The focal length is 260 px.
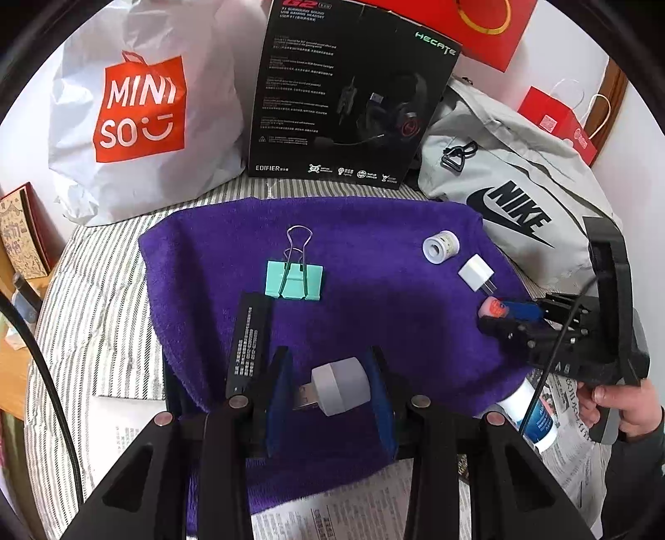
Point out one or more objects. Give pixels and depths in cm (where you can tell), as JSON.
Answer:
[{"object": "purple towel", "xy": [374, 316], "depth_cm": 19.8}, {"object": "small white USB plug-lamp", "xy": [339, 391], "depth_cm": 9.9}, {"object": "mint binder clip", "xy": [294, 279], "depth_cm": 18.6}, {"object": "black headset box", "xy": [353, 92], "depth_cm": 21.1}, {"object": "newspaper", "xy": [358, 515]}, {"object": "Miniso bag", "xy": [137, 112]}]

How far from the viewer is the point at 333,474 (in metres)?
0.123

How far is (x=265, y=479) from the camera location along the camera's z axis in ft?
0.372

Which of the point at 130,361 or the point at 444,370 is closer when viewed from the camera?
the point at 130,361

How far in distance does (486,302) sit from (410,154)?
209 millimetres

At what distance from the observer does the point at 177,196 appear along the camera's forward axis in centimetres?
21.3

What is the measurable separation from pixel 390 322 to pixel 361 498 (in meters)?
0.135

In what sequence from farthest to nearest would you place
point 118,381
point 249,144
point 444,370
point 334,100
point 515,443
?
point 249,144 > point 334,100 > point 444,370 > point 118,381 > point 515,443

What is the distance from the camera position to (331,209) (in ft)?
0.742

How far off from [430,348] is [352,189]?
221mm

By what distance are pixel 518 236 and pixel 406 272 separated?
0.201 m

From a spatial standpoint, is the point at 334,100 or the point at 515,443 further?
the point at 334,100

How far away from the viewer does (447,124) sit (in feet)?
0.834

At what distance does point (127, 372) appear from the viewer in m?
0.132

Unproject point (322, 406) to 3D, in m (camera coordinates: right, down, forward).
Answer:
(-0.003, 0.050, 0.099)

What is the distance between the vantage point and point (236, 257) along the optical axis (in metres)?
0.196

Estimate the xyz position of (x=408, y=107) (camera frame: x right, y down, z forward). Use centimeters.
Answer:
(9.2, -21.0, 23.2)

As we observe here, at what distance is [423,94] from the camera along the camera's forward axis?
0.710 ft
